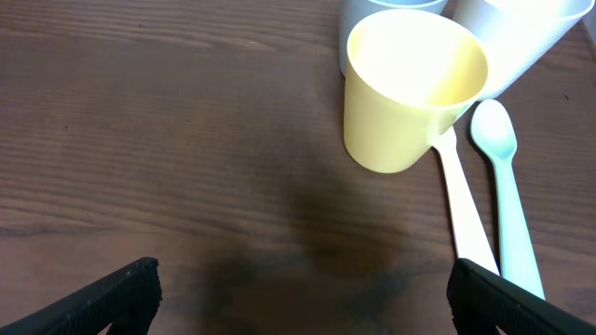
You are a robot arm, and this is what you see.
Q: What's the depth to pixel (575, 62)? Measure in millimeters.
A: 282
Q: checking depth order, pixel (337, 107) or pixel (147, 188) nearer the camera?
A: pixel (147, 188)
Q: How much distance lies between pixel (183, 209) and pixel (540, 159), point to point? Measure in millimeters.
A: 263
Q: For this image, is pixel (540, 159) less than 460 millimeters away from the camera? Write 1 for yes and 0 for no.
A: 1
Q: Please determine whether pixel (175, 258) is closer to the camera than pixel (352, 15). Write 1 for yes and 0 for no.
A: 1
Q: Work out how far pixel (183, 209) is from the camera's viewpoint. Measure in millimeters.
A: 201
